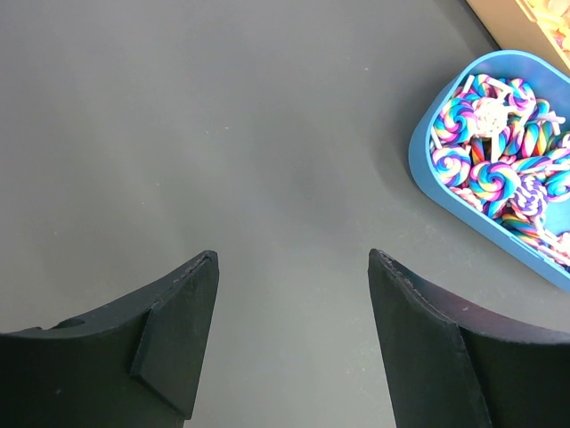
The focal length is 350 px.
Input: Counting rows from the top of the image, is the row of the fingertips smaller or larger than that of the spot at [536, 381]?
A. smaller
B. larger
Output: A
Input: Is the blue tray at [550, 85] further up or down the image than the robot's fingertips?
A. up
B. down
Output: A
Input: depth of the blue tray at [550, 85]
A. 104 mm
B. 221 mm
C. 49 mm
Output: B
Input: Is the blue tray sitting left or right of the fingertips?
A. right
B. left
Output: A
